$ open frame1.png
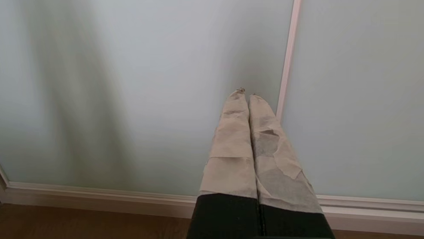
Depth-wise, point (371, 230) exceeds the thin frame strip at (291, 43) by 10.6 in.
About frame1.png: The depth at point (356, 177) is 28.2 in.
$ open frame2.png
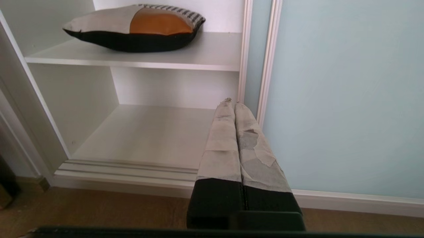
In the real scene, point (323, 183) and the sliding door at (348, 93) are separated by 14.4 in, point to point.
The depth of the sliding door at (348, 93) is 21.9 in.
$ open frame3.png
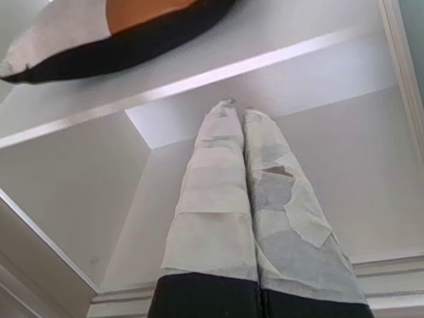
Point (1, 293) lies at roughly 35.8 in from the camera.
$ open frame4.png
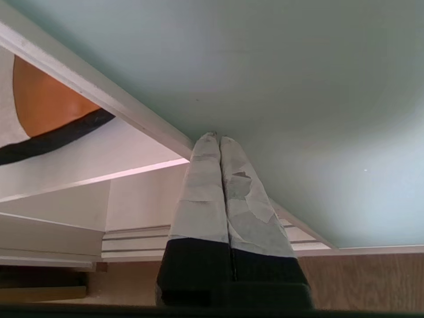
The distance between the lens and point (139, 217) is 37.5 in.
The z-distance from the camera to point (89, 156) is 18.4 in.
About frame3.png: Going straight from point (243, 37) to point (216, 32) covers 2.3 in.
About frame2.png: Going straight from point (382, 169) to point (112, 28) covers 38.9 in.
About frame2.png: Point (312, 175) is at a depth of 29.3 in.
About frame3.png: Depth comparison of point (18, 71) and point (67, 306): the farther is point (67, 306).
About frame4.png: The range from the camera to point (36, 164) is 20.9 in.
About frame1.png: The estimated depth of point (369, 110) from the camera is 23.5 in.
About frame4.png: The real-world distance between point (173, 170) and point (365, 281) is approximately 23.9 in.
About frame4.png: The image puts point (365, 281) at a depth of 29.0 in.
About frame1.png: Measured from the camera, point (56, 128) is 28.5 in away.
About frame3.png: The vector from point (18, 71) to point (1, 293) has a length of 18.1 in.
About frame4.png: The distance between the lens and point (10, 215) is 28.5 in.
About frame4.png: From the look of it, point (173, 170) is 36.5 in from the camera.
